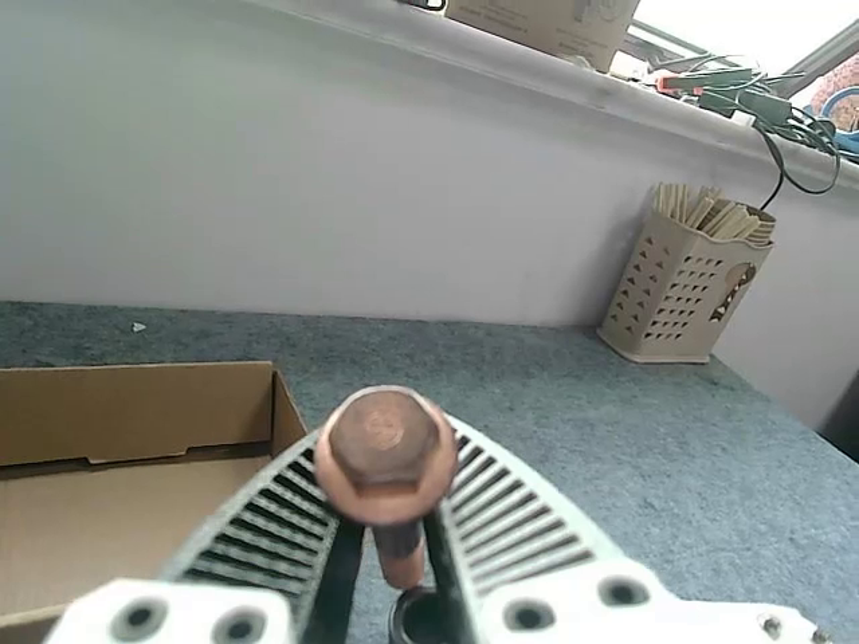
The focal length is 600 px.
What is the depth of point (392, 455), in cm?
9.7
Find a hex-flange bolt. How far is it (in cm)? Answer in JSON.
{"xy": [385, 446], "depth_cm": 9.8}
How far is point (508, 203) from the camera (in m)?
0.581
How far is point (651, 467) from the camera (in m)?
0.504
